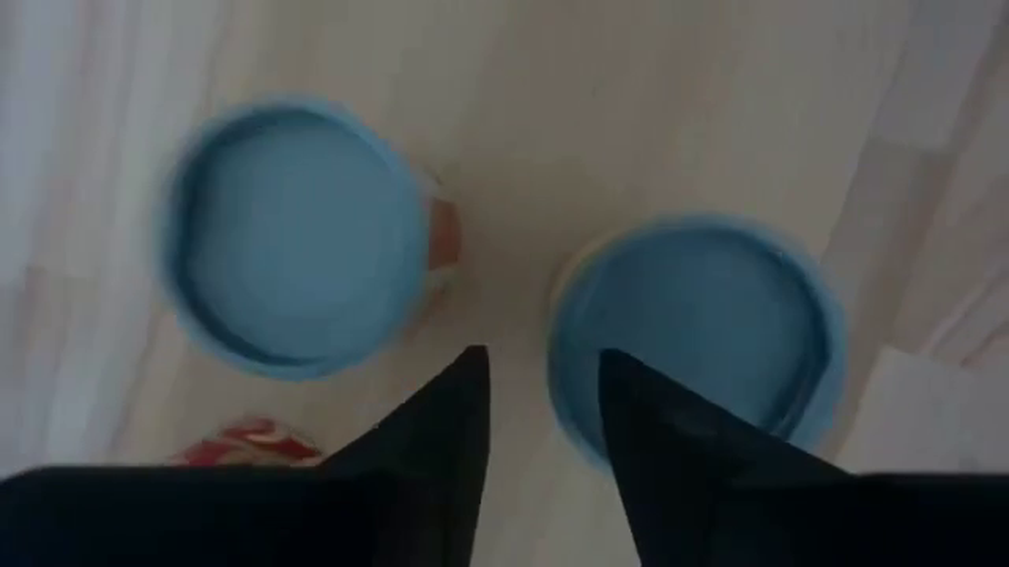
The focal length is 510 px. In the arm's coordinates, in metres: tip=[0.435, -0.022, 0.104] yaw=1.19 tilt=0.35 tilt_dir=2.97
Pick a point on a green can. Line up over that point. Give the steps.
Green can: at (694, 339)
Spot straight below the gripper: (554, 368)
Error right in the image ~ 0.032 m
Error up in the image ~ 0.008 m
Image right, in the arm's axes = (cos(yaw), sin(yaw)) = (cos(1.19), sin(1.19)) = (0.372, 0.928)
Image up, in the arm's axes = (-sin(yaw), cos(yaw)) = (-0.928, 0.372)
Move = error right * image right + error up * image up = 0.032 * (0.372, 0.928) + 0.008 * (-0.928, 0.372) = (0.004, 0.033) m
Target = tip + move = (0.435, -0.022) + (0.004, 0.033) = (0.439, 0.011) m
Distance to move = sqrt(0.004**2 + 0.033**2) = 0.033 m
Lined up to begin with (within 0.02 m)? 0.033 >= 0.02, so no
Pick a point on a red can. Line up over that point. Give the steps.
Red can: at (297, 237)
Spot straight below the gripper: (554, 368)
Error right in the image ~ -0.061 m
Error up in the image ~ 0.032 m
Image right, in the arm's axes = (cos(yaw), sin(yaw)) = (cos(1.19), sin(1.19)) = (0.372, 0.928)
Image up, in the arm's axes = (-sin(yaw), cos(yaw)) = (-0.928, 0.372)
Move = error right * image right + error up * image up = -0.061 * (0.372, 0.928) + 0.032 * (-0.928, 0.372) = (-0.052, -0.045) m
Target = tip + move = (0.435, -0.022) + (-0.052, -0.045) = (0.383, -0.067) m
Distance to move = sqrt((-0.052)**2 + (-0.045)**2) = 0.069 m
Lined up to begin with (within 0.02 m)? 0.069 >= 0.02, so no
